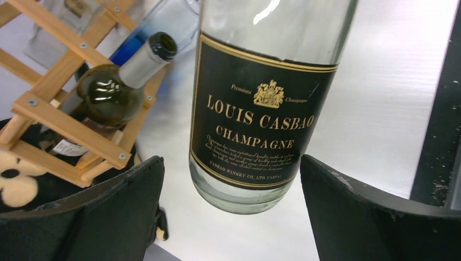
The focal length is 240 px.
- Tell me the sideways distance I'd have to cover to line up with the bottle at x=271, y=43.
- Probably 0.019 meters to the right.
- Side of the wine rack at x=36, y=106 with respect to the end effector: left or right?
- The answer is left.
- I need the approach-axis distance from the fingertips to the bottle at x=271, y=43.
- Still 0.019 meters.
